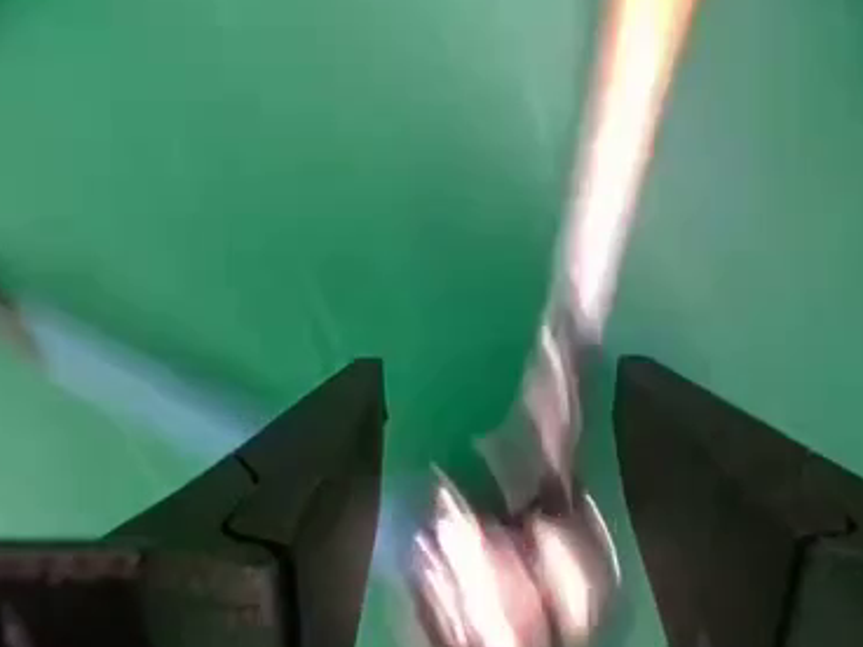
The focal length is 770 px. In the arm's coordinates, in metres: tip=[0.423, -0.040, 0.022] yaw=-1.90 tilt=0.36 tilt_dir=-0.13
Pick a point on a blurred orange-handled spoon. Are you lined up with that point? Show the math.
Blurred orange-handled spoon: pixel (587, 235)
Going straight down, the gripper lands at: (490, 373)
Error right in the image ≈ 0.016 m
Error up in the image ≈ 0.024 m
Image right, in the arm's axes = (cos(yaw), sin(yaw)) = (cos(-1.90), sin(-1.90)) = (-0.323, -0.946)
Image up, in the arm's axes = (-sin(yaw), cos(yaw)) = (0.946, -0.323)
Move = error right · image right + error up · image up = 0.016 · (-0.323, -0.946) + 0.024 · (0.946, -0.323) = (0.018, -0.023) m
Target = tip + move = (0.423, -0.040) + (0.018, -0.023) = (0.441, -0.063) m
Length of the move = √(0.018² + (-0.023)²) = 0.029 m
Lined up (within 0.02 m)? 0.029 ≥ 0.02, so no
